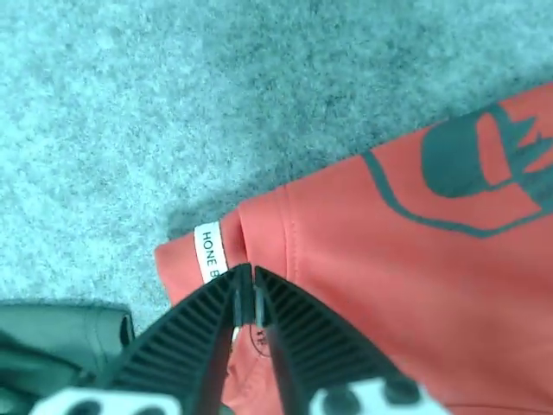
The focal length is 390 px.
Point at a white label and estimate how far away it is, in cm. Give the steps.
Pixel: (210, 252)
Endpoints: (197, 255), (223, 249)
Apparent size = sqrt((223 - 197)**2 + (255 - 249)**2) = 27 px
Physical size ~ 1.0 cm
Distance from the camera = focal length * physical size / apparent size = 390 * 1.0 / 27 = 14.4 cm
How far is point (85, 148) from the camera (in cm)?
16.1
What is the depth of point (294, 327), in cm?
9.9
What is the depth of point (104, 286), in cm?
17.8
